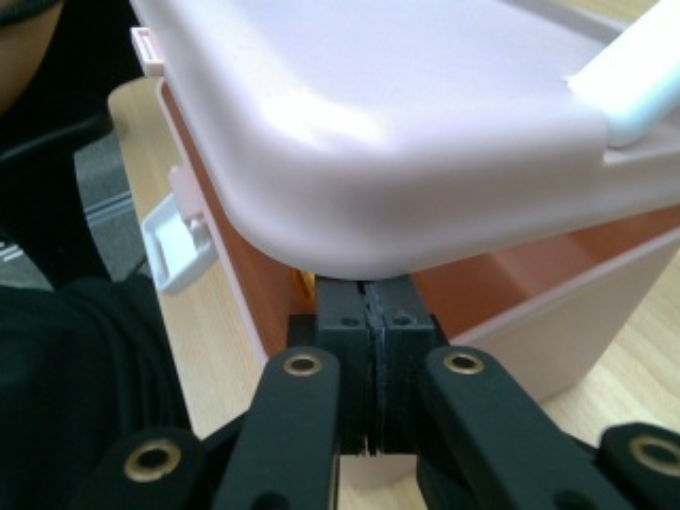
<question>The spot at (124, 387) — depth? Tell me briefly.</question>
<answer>282mm from the camera.</answer>
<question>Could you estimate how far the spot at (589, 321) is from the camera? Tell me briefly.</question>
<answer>Depth: 173mm.</answer>
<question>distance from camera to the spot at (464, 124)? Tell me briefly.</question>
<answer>Estimated at 84mm.</answer>
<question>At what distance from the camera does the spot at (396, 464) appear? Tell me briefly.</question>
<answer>Close to 213mm.</answer>
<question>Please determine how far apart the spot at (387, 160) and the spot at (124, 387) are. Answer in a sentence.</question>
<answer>I'd say 267mm.</answer>
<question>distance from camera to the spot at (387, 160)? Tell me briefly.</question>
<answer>Somewhere near 79mm.</answer>
